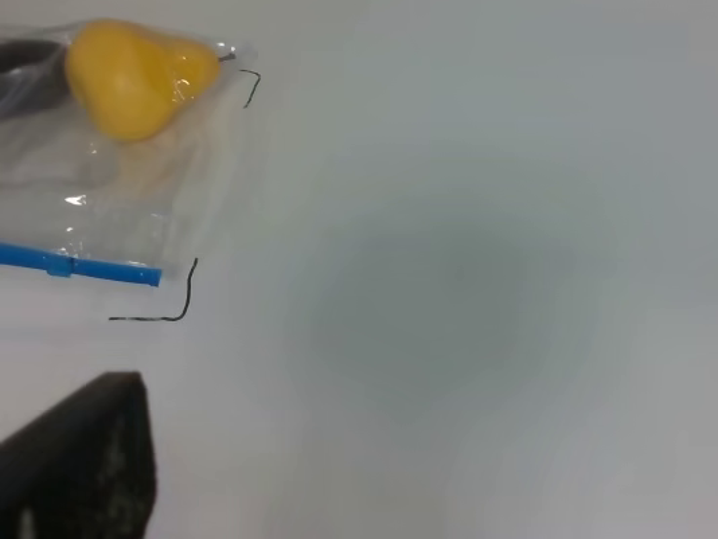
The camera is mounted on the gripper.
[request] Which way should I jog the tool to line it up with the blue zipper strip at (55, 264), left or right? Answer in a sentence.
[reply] In the photo, the blue zipper strip at (55, 264) is found to the left of the gripper.
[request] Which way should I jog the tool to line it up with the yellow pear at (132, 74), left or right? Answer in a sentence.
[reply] In the photo, the yellow pear at (132, 74) is found to the left of the gripper.
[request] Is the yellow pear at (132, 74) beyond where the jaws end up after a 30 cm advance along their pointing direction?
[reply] yes
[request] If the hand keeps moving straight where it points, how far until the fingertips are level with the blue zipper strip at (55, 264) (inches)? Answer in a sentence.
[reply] The forward offset of the blue zipper strip at (55, 264) from the gripper's fingertips along the approach axis is 11.3 in.
